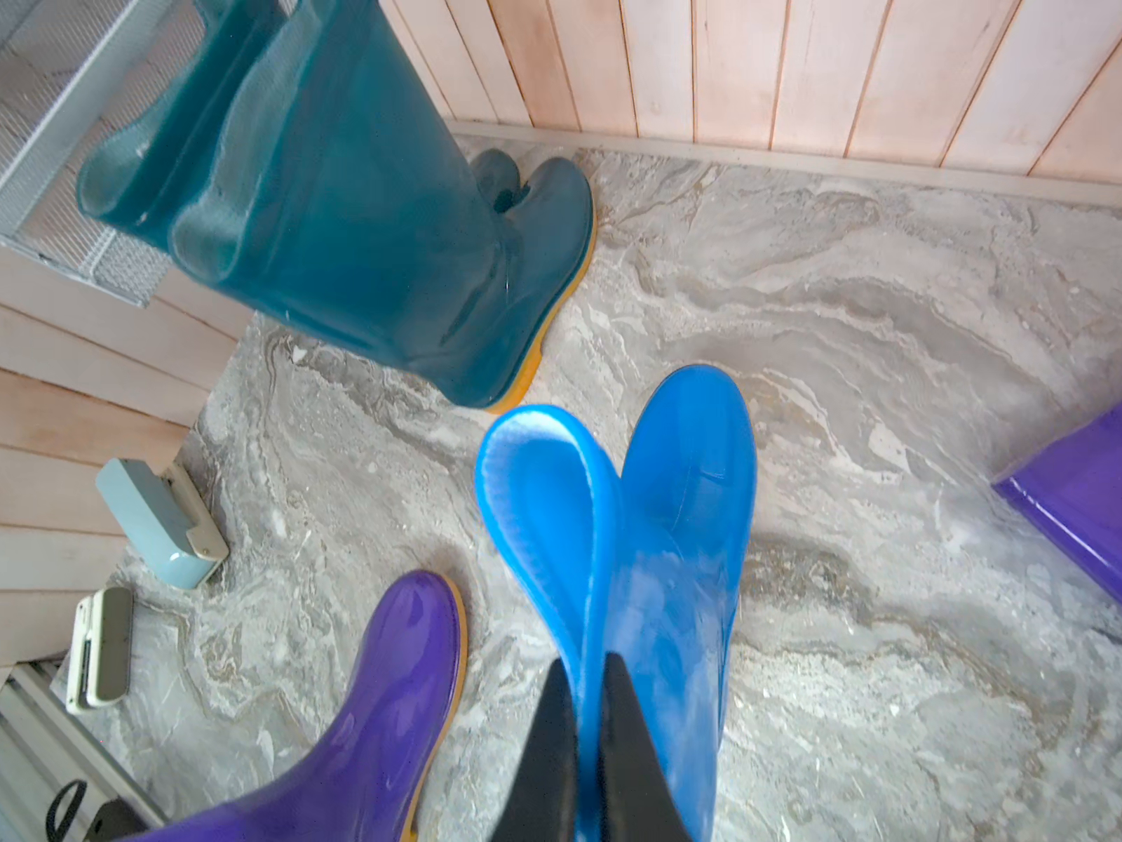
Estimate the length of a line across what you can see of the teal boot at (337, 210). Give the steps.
Real size ≈ 14.4 cm
Endpoints: (283, 322), (410, 64)
Apparent size = √((410 - 283)² + (322 - 64)²) = 288 px
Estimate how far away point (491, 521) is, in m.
0.10
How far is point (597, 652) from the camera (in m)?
0.08
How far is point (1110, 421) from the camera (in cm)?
28.5
